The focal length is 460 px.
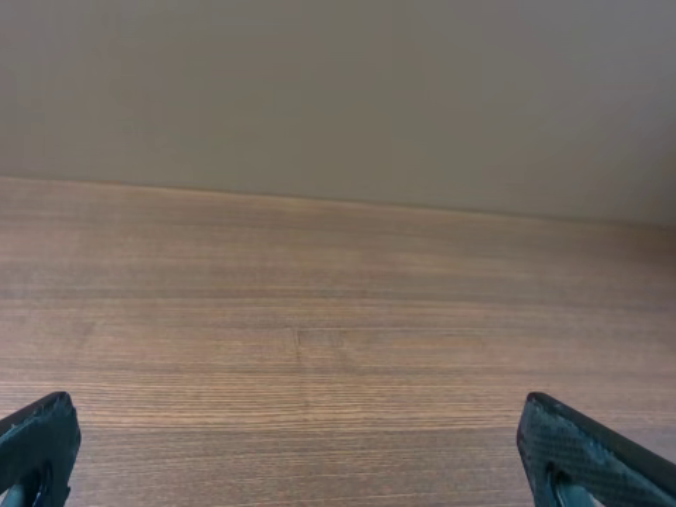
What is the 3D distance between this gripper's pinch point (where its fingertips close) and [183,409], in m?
0.231

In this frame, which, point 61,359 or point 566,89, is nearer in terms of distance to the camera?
point 61,359

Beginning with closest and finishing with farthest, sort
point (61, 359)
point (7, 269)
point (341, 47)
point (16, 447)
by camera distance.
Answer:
point (16, 447)
point (61, 359)
point (7, 269)
point (341, 47)

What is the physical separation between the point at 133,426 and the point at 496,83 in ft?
1.803

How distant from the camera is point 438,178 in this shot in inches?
25.30

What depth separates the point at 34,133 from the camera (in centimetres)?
50.7

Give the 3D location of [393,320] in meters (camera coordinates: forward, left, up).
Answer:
(0.423, -0.050, -0.061)

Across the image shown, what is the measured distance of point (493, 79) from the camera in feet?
1.901

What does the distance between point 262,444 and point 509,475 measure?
6.28 inches

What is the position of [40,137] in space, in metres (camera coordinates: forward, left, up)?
(0.510, 0.352, 0.138)

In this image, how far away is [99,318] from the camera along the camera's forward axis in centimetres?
34.9

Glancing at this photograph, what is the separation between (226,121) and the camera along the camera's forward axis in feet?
1.784

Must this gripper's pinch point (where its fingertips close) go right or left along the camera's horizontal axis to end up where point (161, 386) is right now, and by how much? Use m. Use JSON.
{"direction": "left", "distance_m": 0.114}

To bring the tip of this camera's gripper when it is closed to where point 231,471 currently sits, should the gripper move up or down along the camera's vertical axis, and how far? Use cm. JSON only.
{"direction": "down", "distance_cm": 9.4}

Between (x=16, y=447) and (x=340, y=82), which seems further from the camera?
(x=340, y=82)

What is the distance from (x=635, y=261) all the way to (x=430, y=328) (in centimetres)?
38.2

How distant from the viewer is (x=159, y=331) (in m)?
0.352

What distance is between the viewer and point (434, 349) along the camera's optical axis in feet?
1.298

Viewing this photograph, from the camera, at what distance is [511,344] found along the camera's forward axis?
42.5 centimetres

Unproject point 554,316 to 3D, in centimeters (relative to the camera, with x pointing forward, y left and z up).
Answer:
(47.8, -21.7, -6.3)

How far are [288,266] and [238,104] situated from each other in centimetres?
21.3

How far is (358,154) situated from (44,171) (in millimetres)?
393

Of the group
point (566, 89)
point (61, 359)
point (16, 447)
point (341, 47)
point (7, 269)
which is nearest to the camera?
point (16, 447)

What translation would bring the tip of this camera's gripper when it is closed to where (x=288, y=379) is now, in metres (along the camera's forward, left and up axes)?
(0.240, 0.029, -0.059)

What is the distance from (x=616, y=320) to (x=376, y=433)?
1.061 ft

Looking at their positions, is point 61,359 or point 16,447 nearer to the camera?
point 16,447

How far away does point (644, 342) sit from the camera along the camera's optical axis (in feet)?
1.528
